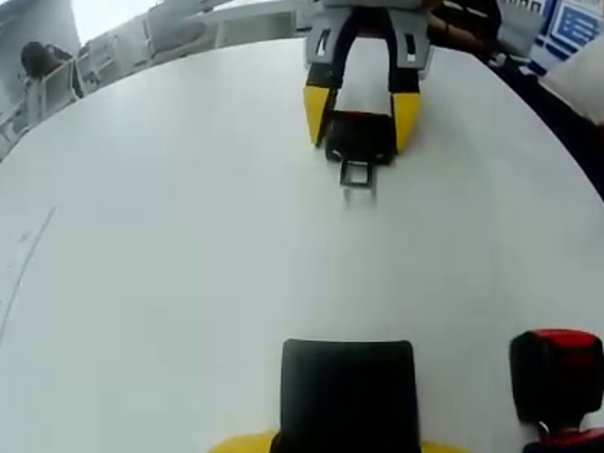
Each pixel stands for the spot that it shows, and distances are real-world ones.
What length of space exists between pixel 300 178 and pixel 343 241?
0.067 metres

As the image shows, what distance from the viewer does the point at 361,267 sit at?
0.549 feet

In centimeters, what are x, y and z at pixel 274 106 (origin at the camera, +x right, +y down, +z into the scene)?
(-3.2, -13.1, 31.2)

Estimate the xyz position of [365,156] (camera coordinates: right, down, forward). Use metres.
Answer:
(0.044, -0.052, 0.214)

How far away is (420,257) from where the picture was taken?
0.169m

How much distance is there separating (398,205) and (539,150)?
0.208m

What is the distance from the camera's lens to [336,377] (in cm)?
10.0

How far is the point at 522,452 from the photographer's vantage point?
87mm

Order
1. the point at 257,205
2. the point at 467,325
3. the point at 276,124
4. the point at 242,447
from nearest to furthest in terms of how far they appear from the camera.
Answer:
the point at 242,447
the point at 467,325
the point at 257,205
the point at 276,124

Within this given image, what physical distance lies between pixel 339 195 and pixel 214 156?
121 millimetres

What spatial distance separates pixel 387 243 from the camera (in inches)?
6.99

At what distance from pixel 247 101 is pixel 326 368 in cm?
30.8

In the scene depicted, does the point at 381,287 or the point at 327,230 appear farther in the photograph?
the point at 327,230

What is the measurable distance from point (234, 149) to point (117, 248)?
126 millimetres

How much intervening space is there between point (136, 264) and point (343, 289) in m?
0.140

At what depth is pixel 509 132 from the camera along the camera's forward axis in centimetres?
27.2

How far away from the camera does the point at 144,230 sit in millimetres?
208

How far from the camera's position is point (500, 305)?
0.468ft

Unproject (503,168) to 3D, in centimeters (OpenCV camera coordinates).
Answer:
(17.3, -6.2, 22.6)

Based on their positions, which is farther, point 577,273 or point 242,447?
point 577,273

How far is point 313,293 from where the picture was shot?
0.159 meters

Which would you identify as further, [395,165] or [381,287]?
[395,165]

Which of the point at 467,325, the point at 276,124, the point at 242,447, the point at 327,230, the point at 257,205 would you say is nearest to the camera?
the point at 242,447
